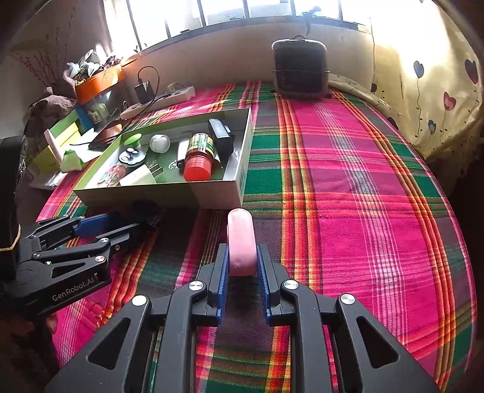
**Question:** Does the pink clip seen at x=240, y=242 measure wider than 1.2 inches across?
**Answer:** no

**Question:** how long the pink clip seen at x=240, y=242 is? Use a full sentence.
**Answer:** Based on the photo, the length of the pink clip seen at x=240, y=242 is estimated at 1.8 inches.

